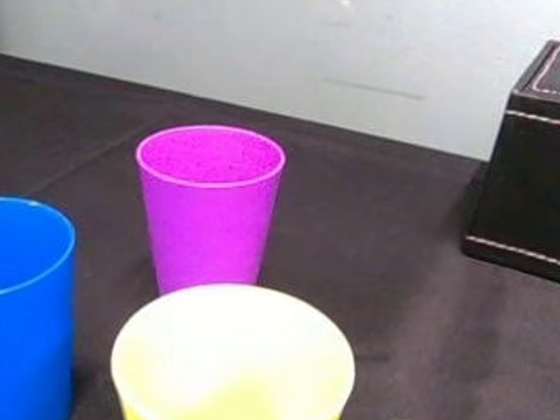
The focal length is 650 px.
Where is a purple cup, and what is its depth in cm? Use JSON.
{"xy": [233, 168], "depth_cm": 30.8}
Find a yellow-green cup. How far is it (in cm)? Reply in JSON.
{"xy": [233, 376], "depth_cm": 19.8}
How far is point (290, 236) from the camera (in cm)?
38.4
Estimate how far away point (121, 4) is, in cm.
88.2
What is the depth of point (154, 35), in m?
0.878
